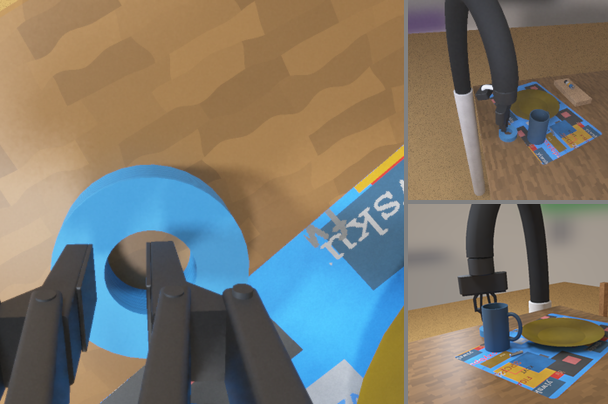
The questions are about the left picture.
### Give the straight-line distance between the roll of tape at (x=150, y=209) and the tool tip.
About 0.026 m

